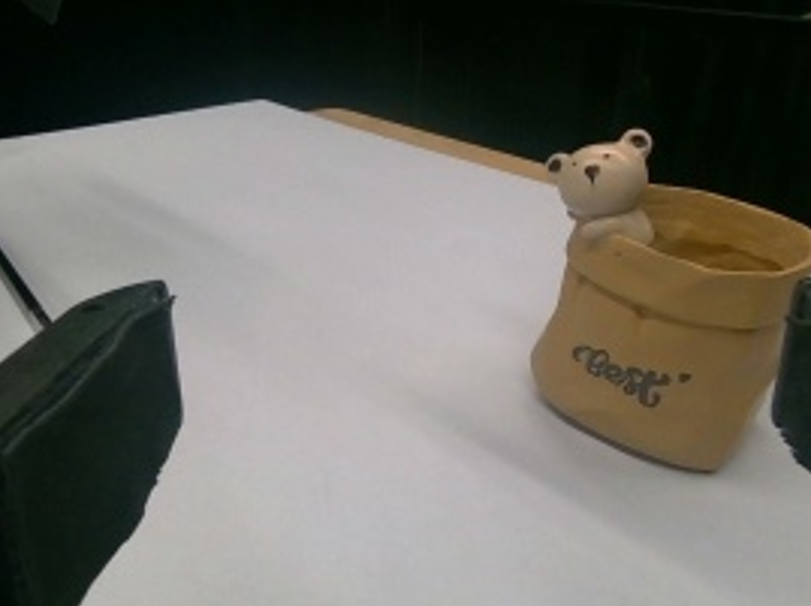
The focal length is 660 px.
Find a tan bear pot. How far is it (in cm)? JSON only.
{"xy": [658, 345], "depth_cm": 20.8}
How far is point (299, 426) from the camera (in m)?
0.24
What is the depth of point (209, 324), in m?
0.30
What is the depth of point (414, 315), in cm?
31.7
